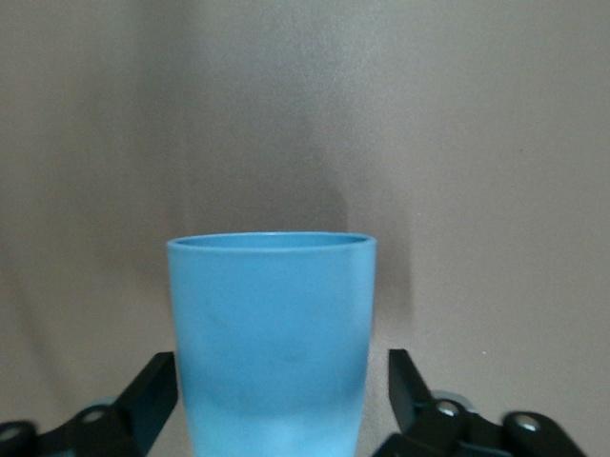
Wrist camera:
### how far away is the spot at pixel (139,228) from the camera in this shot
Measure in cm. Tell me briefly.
The depth of the spot at pixel (139,228) is 17.8 centimeters.

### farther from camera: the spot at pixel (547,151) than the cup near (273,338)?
Yes.

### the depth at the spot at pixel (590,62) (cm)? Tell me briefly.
Relative to the camera, the spot at pixel (590,62) sits at a depth of 18.1 centimeters.

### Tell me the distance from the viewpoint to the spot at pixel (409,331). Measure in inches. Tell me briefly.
The spot at pixel (409,331) has a depth from the camera of 7.0 inches.

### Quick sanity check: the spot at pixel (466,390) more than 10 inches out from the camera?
No.

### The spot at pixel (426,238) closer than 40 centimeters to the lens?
Yes.

